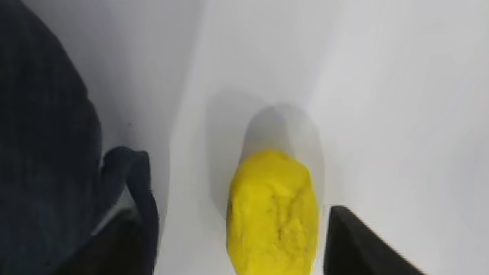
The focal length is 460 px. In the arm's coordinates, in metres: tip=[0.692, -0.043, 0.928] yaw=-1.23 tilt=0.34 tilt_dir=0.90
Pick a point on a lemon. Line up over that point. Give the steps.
Lemon: pixel (274, 218)
Going straight down, the gripper lands at: (267, 161)
Gap right in the picture ~ 0.005 m
Gap up in the picture ~ -0.025 m
Picture right, in the arm's axes = (cos(yaw), sin(yaw)) = (cos(-1.23), sin(-1.23)) = (0.334, -0.942)
Picture up, in the arm's axes = (-sin(yaw), cos(yaw)) = (0.942, 0.334)
Move = gap right * picture right + gap up * picture up = 0.005 * (0.334, -0.942) + (-0.025) * (0.942, 0.334) = (-0.022, -0.013) m
New position = tip + move = (0.692, -0.043) + (-0.022, -0.013) = (0.670, -0.056) m
Distance to move = sqrt((-0.022)**2 + (-0.013)**2) = 0.026 m
Already lined up (within 0.02 m)? 0.026 >= 0.02, so no
